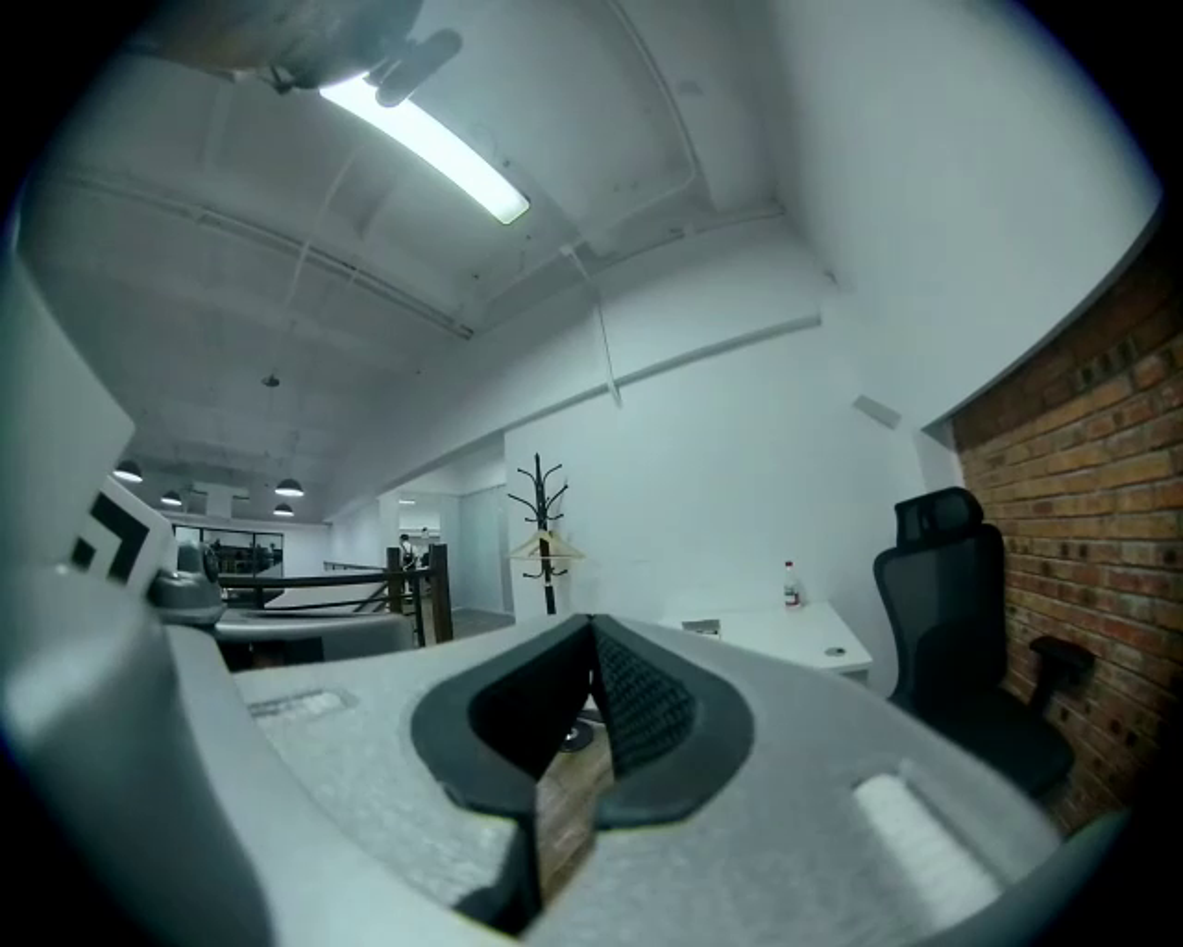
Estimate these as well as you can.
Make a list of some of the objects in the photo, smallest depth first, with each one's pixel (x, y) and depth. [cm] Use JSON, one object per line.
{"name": "clear bottle", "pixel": [792, 589], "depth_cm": 101.5}
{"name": "wooden clothes hanger", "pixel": [561, 550], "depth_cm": 158.9}
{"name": "black coat rack", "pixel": [542, 515], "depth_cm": 163.9}

